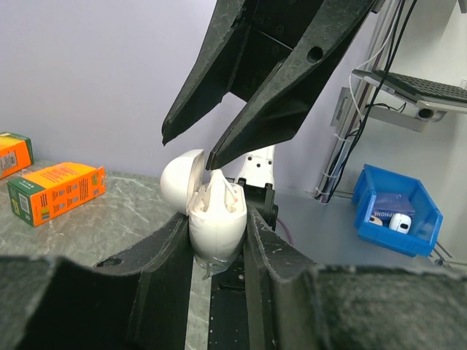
(1) Can you estimate how far the blue bin at pixel (x=409, y=240) is from the charging case at pixel (x=214, y=205)? Report lengths in meters. No need to be exact. Just the number.
Solution: 0.67
(2) the blue bin at pixel (x=409, y=240), width
Report lengths in meters. No need to be exact. Just the number.
Solution: 0.22
(3) The charging case at pixel (x=214, y=205) and the orange carton at pixel (x=42, y=195): which is further from the camera?
Solution: orange carton
